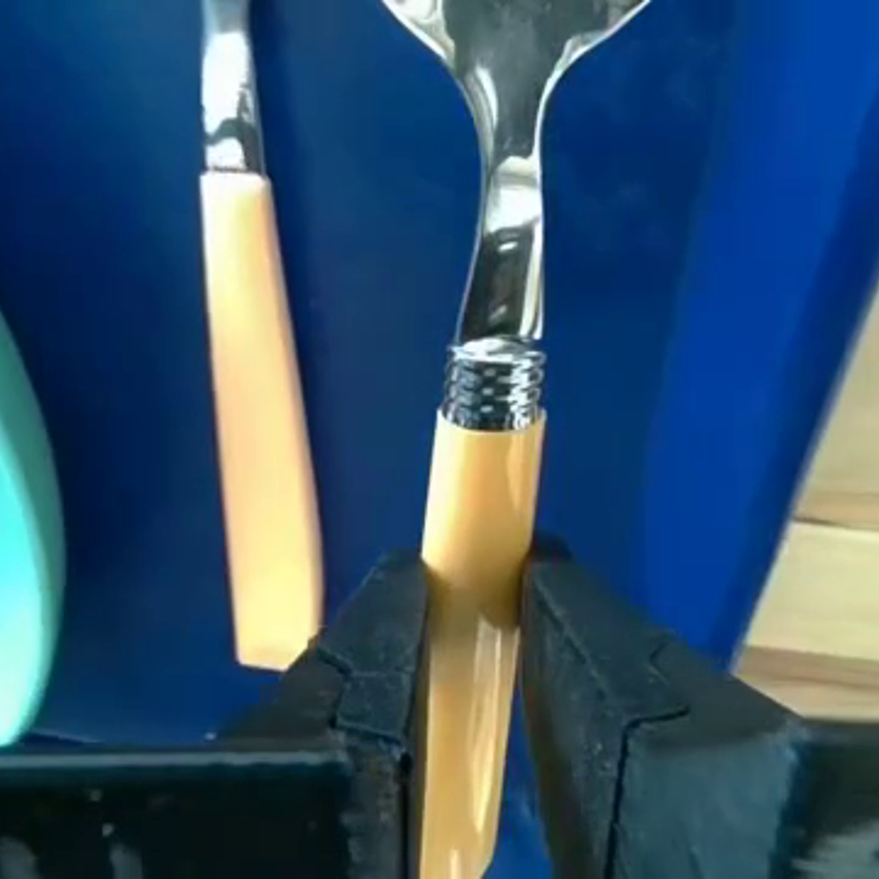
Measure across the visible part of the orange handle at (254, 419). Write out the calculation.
True size ≈ 1.7 cm
Opposite edges: (215, 423), (303, 415)
Apparent size = √((303 − 215)² + (423 − 415)²) = 88 px
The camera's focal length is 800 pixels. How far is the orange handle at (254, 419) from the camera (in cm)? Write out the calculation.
Distance = focal length × true size / apparent size = 800 × 1.7 / 88 = 15.5 cm
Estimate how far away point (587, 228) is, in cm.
12.7
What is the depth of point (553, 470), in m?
0.155
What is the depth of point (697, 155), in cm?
11.8
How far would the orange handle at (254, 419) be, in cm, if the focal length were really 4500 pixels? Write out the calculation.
Distance = focal length × true size / apparent size = 4500 × 1.7 / 88 = 86.9 cm
